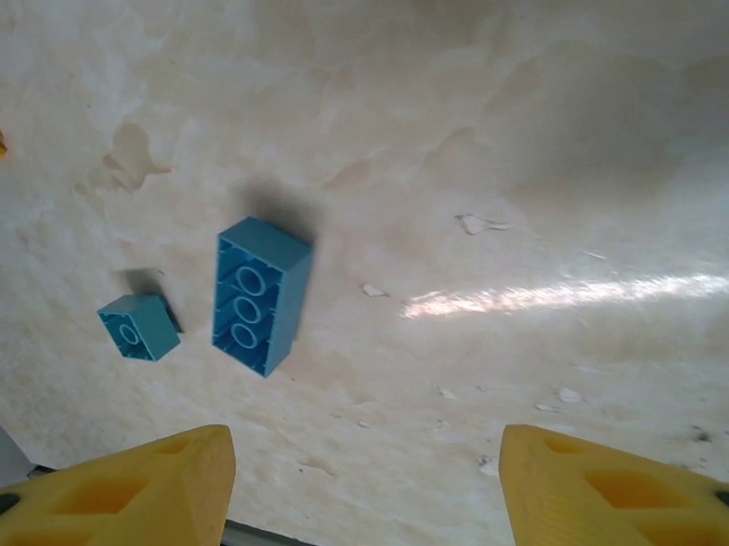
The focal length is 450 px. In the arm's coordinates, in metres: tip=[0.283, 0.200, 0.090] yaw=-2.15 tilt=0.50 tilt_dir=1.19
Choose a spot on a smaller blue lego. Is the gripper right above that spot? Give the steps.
Smaller blue lego: pixel (138, 321)
Going straight down, the gripper lands at: (476, 272)
Gap right in the image ≈ -0.165 m
Gap up in the image ≈ -0.060 m
Image right, in the arm's axes = (cos(yaw), sin(yaw)) = (cos(-2.15), sin(-2.15)) = (-0.547, -0.837)
Image up, in the arm's axes = (-sin(yaw), cos(yaw)) = (0.837, -0.547)
Move = gap right × image right + gap up × image up = -0.165 × (-0.547, -0.837) + (-0.060) × (0.837, -0.547) = (0.040, 0.171) m
Target = tip + move = (0.283, 0.200) + (0.040, 0.171) = (0.323, 0.371) m
Length of the move = √(0.040² + 0.171²) = 0.176 m
Lined up (within 0.02 m)? 0.176 ≥ 0.02, so no
